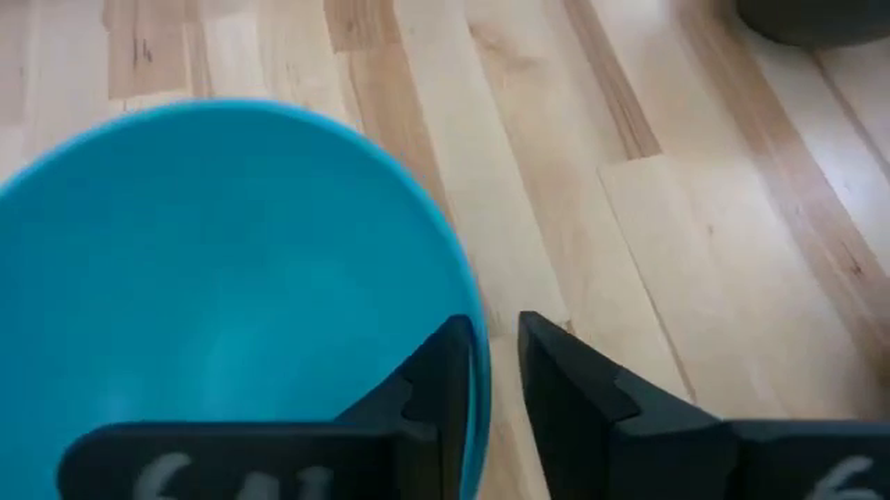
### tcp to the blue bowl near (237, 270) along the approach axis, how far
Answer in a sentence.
Moving straight along its axis, the tool tip reaches the level of the blue bowl near (237, 270) after 5.2 centimetres.

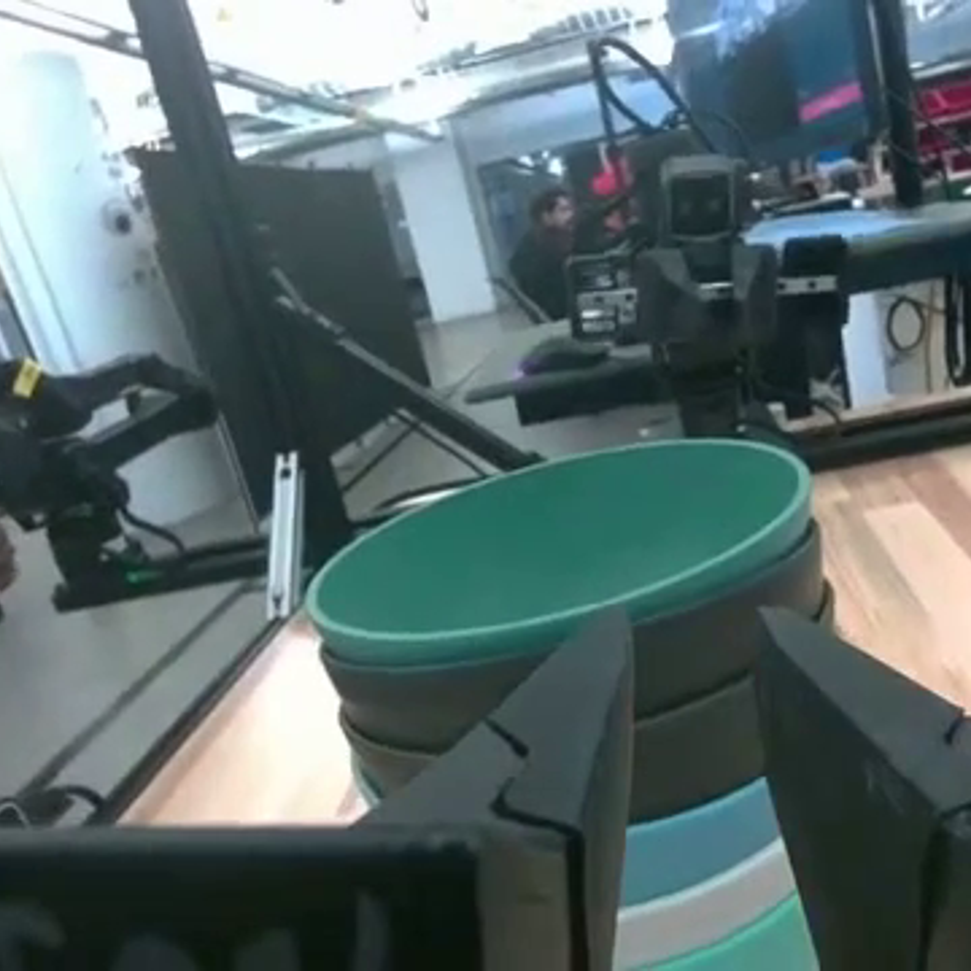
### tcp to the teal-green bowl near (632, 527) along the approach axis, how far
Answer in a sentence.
Moving straight along its axis, the tool tip reaches the level of the teal-green bowl near (632, 527) after 19.8 centimetres.

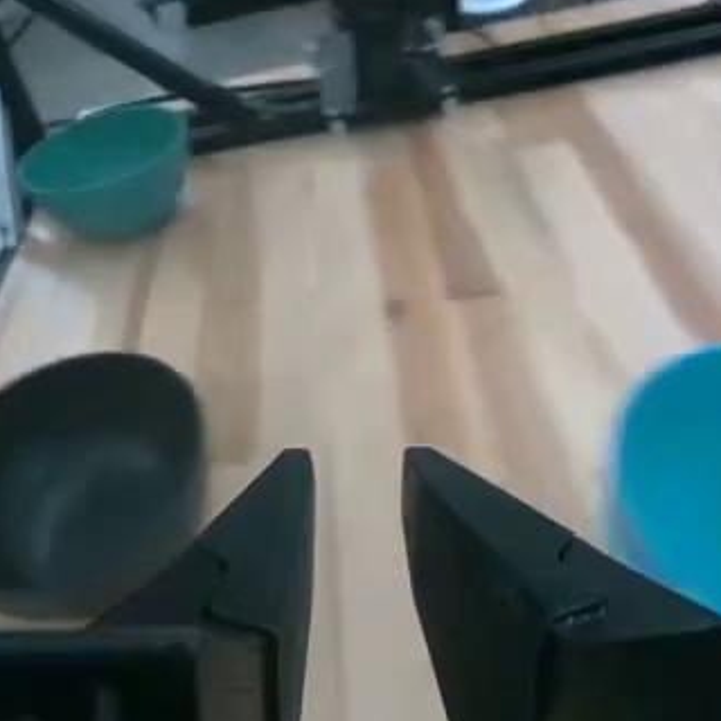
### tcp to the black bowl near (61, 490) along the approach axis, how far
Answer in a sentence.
Moving straight along its axis, the tool tip reaches the level of the black bowl near (61, 490) after 26.5 centimetres.

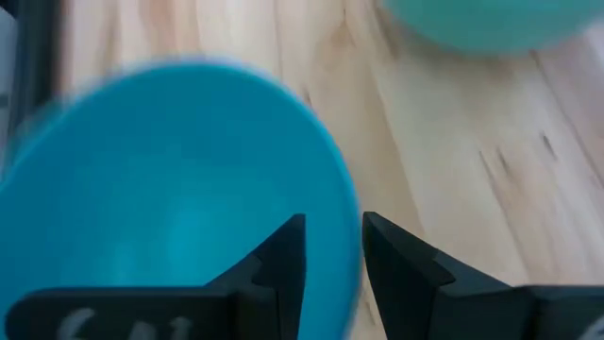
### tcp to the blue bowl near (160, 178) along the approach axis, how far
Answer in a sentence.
Moving straight along its axis, the tool tip reaches the level of the blue bowl near (160, 178) after 4.5 centimetres.

